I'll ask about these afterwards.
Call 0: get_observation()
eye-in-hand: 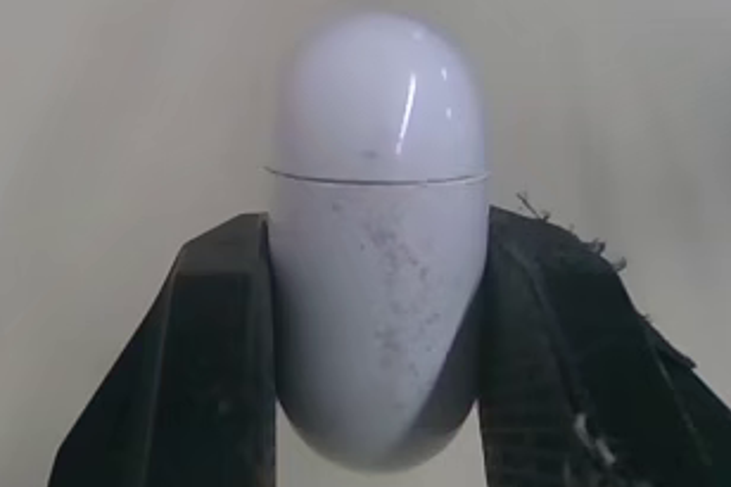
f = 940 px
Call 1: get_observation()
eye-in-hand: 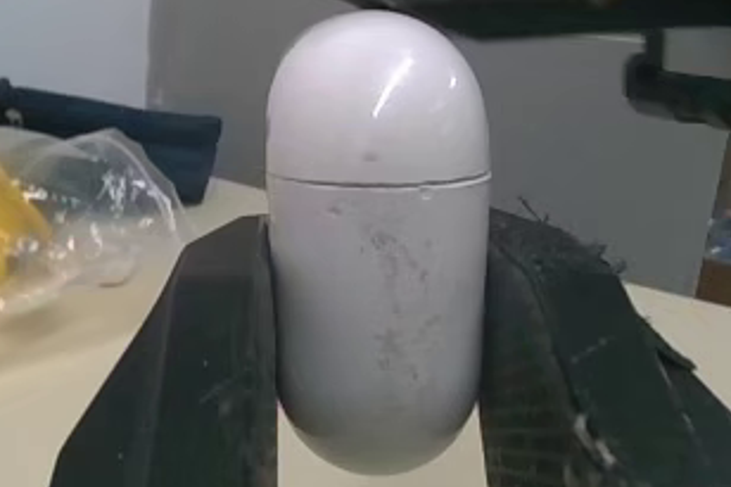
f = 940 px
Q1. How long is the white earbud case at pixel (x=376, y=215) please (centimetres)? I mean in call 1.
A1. My estimate is 4.3 cm.

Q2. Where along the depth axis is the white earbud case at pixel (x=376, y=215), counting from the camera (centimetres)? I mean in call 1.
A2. Looks like 7.8 cm.

